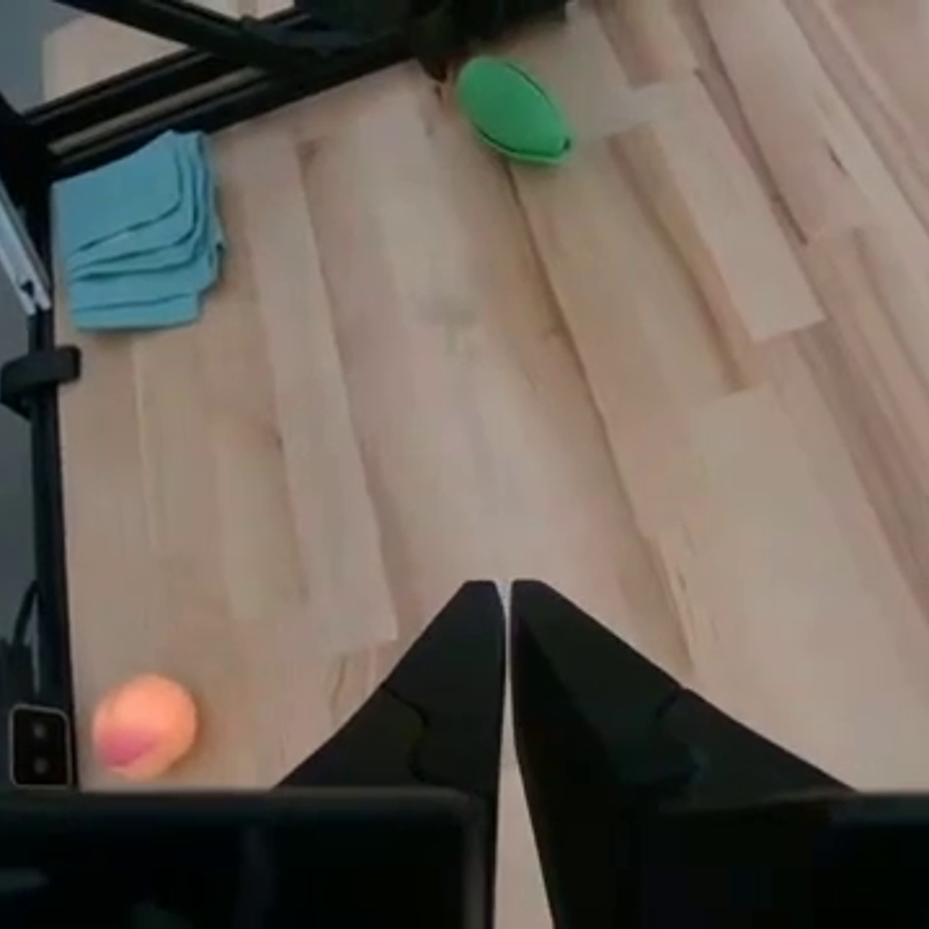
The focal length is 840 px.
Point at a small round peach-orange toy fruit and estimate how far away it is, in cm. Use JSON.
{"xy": [145, 721], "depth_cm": 42.2}
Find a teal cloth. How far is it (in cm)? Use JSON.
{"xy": [140, 230], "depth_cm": 57.6}
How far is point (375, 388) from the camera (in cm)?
51.4
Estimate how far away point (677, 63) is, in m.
0.560
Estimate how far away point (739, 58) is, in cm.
55.0
